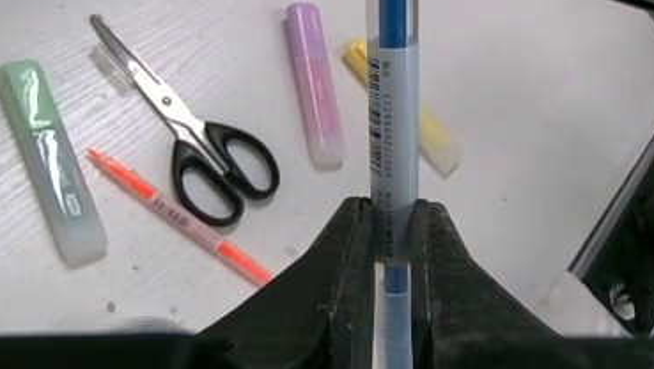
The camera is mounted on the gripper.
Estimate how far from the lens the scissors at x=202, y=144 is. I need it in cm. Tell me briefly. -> 42.8 centimetres.
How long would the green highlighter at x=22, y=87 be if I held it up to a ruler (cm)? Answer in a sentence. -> I'd put the green highlighter at x=22, y=87 at 11.9 centimetres.
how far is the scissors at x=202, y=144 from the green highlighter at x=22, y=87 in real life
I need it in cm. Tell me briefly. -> Approximately 10.3 centimetres.
